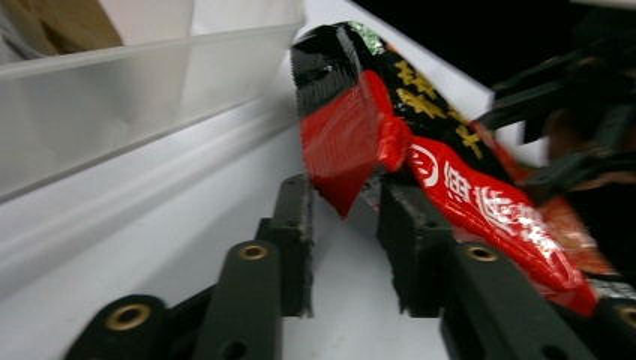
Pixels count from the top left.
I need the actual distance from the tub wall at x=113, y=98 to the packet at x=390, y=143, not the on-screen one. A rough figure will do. Just about 9cm.
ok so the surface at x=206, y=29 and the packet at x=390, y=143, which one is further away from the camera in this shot The surface at x=206, y=29 is more distant.
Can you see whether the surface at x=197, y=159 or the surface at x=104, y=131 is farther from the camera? The surface at x=197, y=159 is the more distant one.
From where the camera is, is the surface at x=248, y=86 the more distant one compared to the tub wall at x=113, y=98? yep
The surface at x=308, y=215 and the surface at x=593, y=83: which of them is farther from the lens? I'd go with the surface at x=593, y=83.
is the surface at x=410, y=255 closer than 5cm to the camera nope
